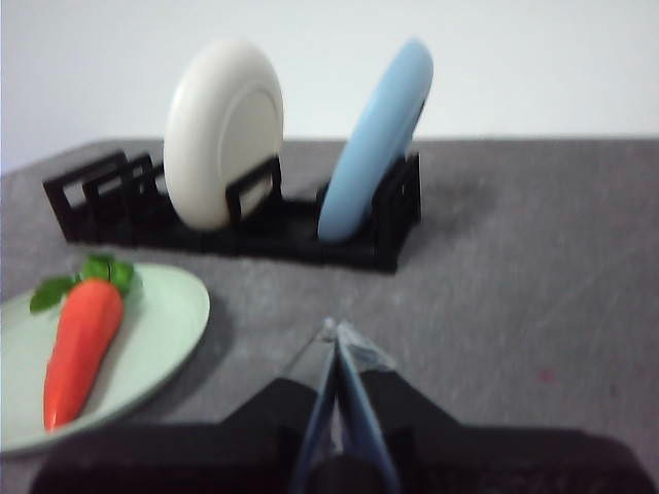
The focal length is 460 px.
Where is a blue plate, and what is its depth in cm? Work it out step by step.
Position in the image: (381, 138)
Opposite edges: (326, 242), (428, 50)
Apparent size = √((428 − 326)² + (242 − 50)²) = 217 px
Actual size ≈ 17.7 cm
Distance from the camera = focal length × actual size ÷ apparent size = 460 × 17.7 ÷ 217 = 37.5 cm
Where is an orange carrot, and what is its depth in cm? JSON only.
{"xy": [93, 311], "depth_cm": 35.1}
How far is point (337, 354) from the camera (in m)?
0.113
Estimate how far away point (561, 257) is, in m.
0.408
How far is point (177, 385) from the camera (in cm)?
32.1
